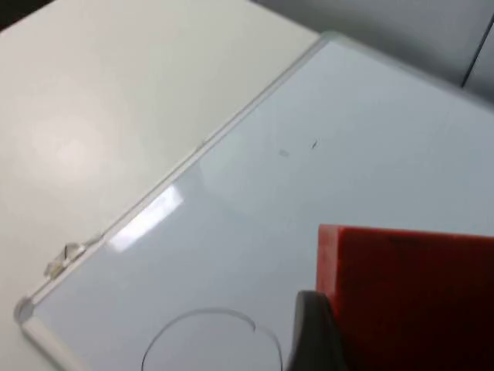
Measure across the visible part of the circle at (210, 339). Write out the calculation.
True span ≈ 12.4 cm
Edges: (153, 339), (276, 339)
Span in pixels = 276 − 153 = 123 px
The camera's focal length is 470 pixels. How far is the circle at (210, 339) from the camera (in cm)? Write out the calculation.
Distance from the camera = focal length × true span ÷ span in pixels = 470 × 12.4 ÷ 123 = 47.4 cm
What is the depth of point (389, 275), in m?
0.102
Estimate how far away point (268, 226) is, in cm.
53.7
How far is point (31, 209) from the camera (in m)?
0.574
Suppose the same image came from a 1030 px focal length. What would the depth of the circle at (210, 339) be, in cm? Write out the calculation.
Distance from the camera = focal length × true span ÷ span in pixels = 1030 × 12.4 ÷ 123 = 103.8 cm
